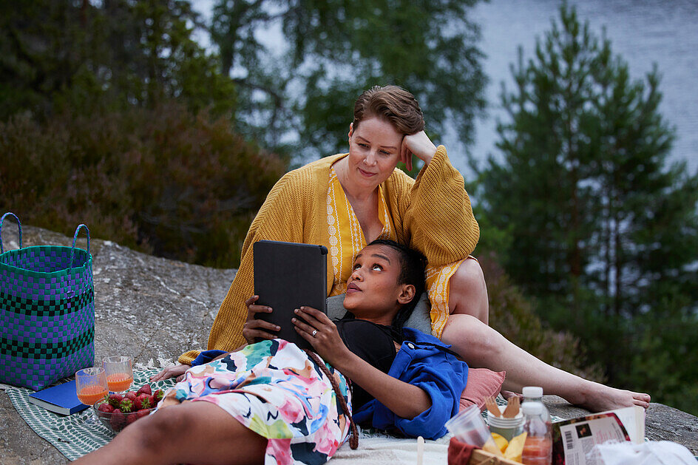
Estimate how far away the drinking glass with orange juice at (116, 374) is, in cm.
298.2
